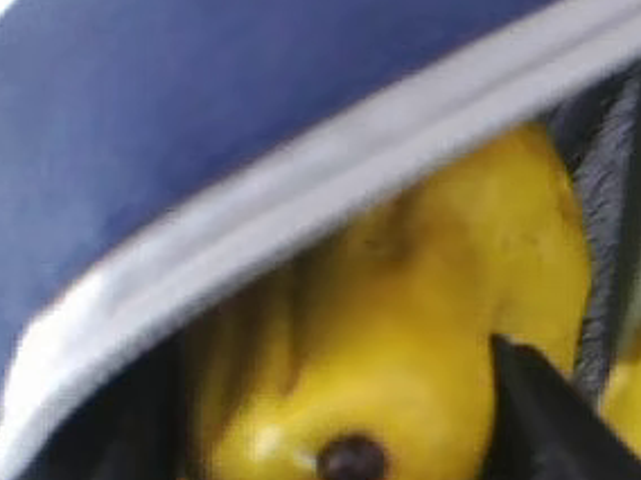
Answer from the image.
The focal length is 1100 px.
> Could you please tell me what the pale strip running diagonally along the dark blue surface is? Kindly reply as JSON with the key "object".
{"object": "edge trim"}
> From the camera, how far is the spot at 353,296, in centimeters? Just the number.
10.2
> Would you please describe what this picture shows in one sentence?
A blurry close-up shows a shiny yellow object with a dark round spot, partly covered by a dark blue item with a pale edge, with black and grey material nearby.
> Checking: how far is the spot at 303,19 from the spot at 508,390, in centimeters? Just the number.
4.0
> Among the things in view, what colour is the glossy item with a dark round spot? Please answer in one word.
Yellow
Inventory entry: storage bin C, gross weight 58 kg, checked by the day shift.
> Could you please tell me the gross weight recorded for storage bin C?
58 kg
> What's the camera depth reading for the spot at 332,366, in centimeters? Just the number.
9.7
